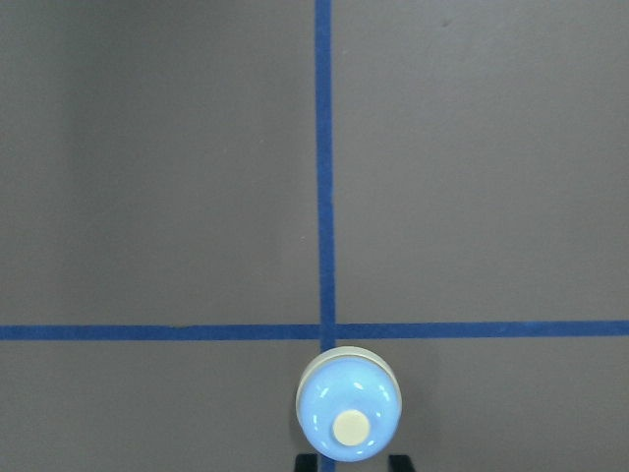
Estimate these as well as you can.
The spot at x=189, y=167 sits 11.9in from the camera.
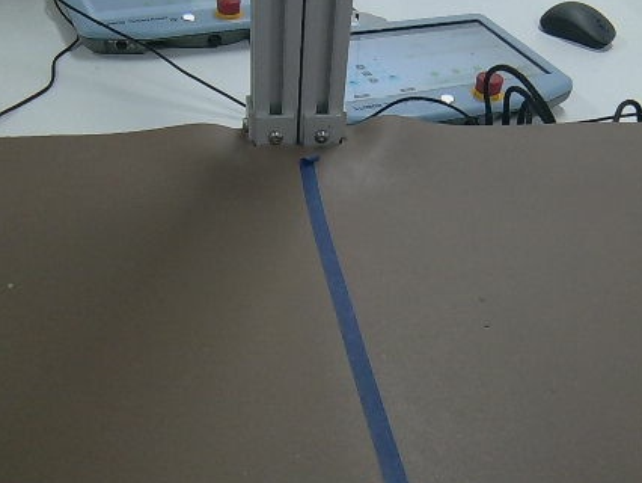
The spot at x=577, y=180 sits 19.2in from the camera.
